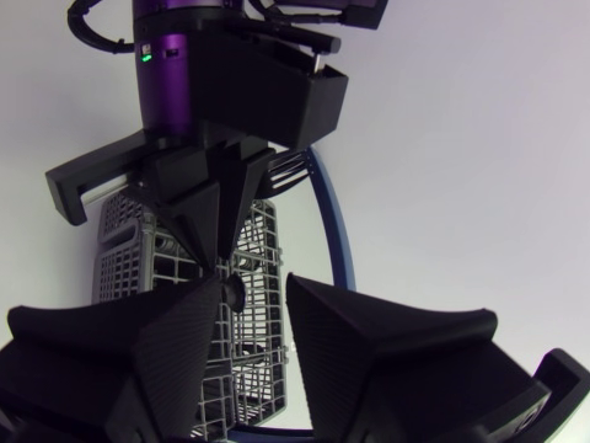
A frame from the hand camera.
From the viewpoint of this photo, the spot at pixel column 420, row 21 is 27.2 inches away.
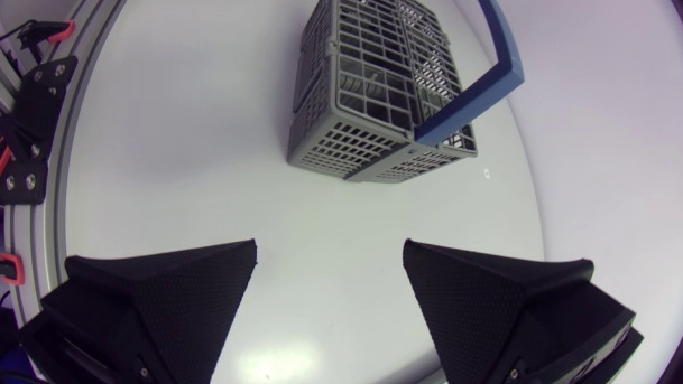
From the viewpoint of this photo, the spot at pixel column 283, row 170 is 9.9 inches away.
